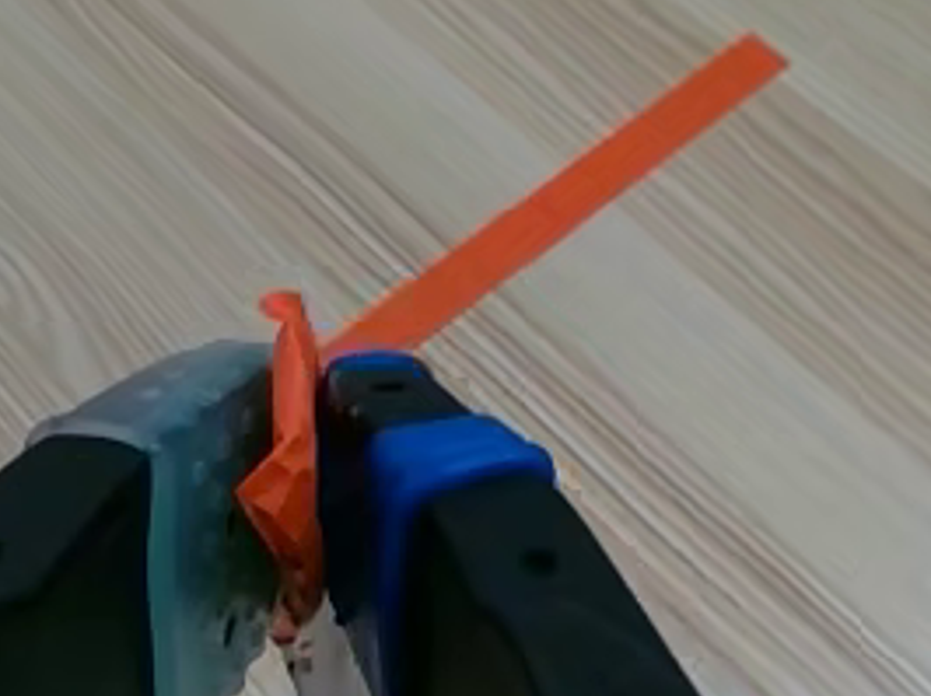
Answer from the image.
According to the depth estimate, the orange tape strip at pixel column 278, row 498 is 11.6 centimeters from the camera.
